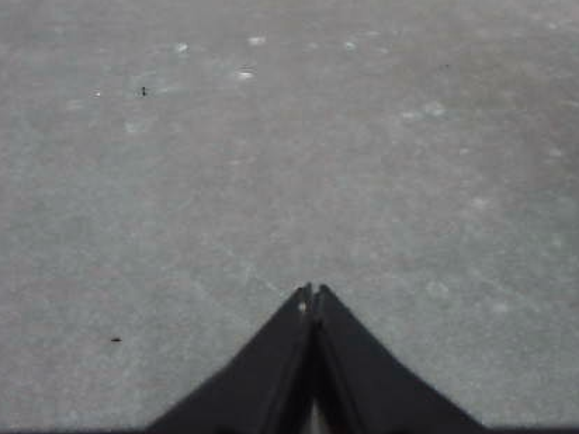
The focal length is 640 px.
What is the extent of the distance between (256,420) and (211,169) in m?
0.310

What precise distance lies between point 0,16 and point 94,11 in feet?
0.292

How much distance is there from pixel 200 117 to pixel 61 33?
0.738 ft

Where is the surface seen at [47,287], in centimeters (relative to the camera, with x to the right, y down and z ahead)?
(-11.4, 3.3, 30.8)

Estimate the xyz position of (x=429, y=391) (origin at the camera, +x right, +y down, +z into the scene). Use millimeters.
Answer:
(19, 24, 90)

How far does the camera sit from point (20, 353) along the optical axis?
10.88 inches

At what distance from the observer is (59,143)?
419 millimetres

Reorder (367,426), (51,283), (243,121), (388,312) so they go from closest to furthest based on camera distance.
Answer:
1. (367,426)
2. (388,312)
3. (51,283)
4. (243,121)

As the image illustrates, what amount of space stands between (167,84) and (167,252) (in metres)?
0.203

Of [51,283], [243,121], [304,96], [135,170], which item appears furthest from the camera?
[304,96]

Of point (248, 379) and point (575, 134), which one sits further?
point (575, 134)

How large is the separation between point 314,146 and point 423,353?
0.174m

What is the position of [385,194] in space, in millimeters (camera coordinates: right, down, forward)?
(54, -13, 356)

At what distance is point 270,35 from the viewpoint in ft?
1.838

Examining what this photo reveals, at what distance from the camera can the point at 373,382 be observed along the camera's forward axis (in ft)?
0.299

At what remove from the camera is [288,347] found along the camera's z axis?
103 millimetres

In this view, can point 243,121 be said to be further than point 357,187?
Yes

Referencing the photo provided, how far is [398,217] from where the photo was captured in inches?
13.33

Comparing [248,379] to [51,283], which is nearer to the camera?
[248,379]

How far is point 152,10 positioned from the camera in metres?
0.623

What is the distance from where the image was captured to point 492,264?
1.003 ft

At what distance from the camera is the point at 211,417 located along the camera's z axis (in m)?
0.083

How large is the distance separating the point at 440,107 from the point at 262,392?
14.87 inches
